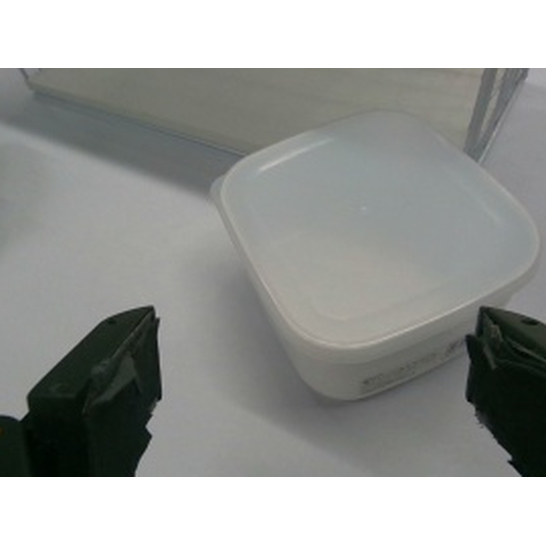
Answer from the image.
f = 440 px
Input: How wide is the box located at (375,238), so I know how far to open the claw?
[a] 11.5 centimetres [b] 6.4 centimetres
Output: a
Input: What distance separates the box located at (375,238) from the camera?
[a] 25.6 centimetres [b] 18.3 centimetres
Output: b
